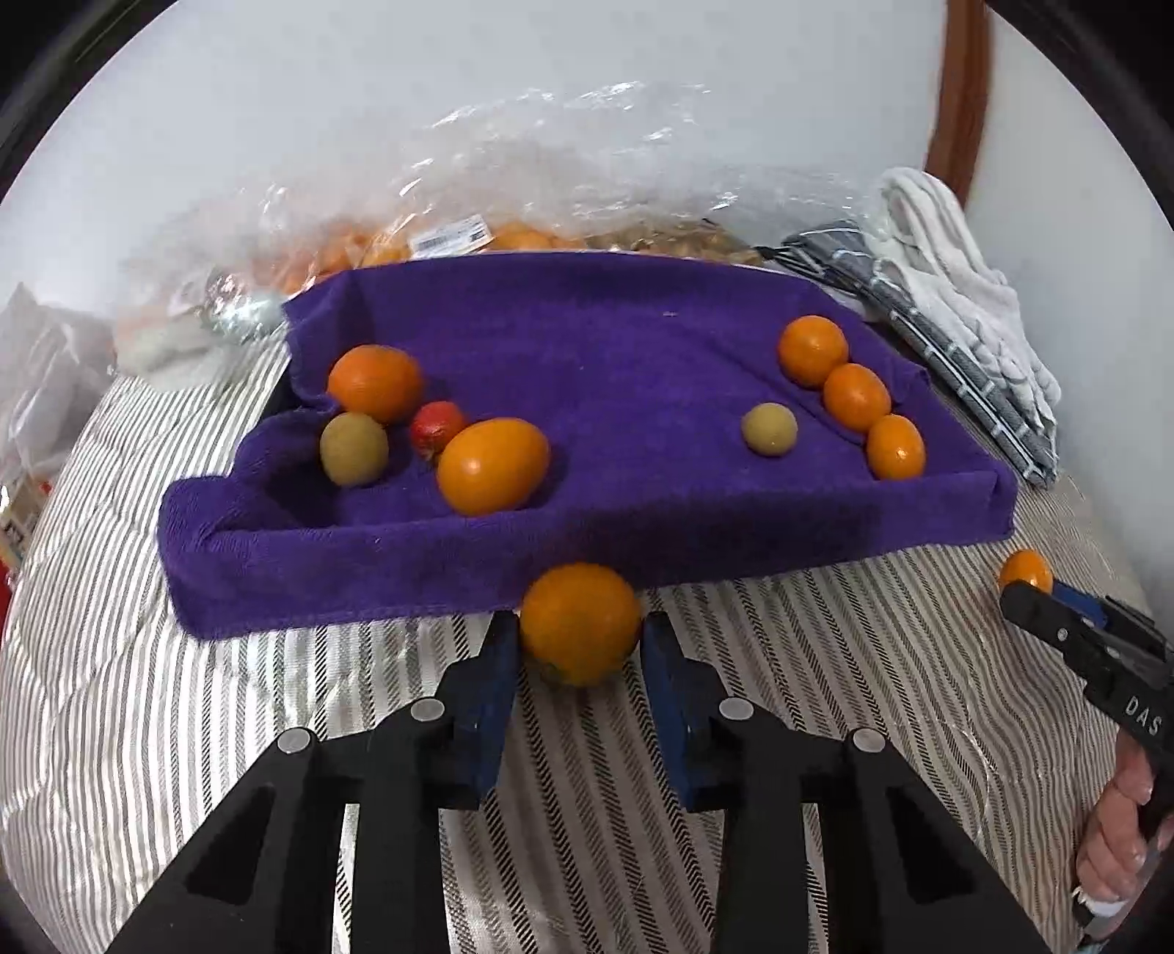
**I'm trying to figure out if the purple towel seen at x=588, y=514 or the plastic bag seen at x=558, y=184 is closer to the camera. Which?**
purple towel

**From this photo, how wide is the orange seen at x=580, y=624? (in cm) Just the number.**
3.1

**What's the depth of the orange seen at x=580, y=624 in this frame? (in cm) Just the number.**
10.6

